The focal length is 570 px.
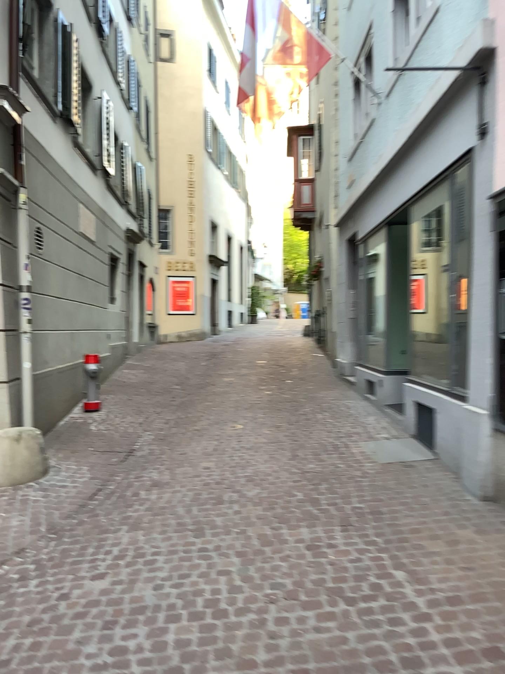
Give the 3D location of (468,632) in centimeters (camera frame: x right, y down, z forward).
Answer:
(91, 127, 238)

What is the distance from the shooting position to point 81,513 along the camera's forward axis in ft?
13.7

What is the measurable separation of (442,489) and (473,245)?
1762mm

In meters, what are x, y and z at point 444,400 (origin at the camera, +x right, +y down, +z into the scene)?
(1.54, 0.56, 4.51)

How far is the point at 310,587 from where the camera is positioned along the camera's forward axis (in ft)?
9.30

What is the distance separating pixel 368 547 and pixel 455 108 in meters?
3.43

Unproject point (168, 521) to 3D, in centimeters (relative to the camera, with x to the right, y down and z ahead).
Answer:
(-57, 132, 391)

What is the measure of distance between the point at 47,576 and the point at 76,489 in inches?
57.1

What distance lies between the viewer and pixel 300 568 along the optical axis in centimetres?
304

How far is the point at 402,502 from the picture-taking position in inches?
151

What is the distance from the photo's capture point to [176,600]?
2.85 meters

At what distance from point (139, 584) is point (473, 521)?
2034 mm

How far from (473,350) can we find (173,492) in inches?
99.2

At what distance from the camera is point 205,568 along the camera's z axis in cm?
316

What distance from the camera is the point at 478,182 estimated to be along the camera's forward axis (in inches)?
159

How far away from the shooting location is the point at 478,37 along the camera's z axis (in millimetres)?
3996

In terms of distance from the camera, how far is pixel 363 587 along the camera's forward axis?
2789 mm
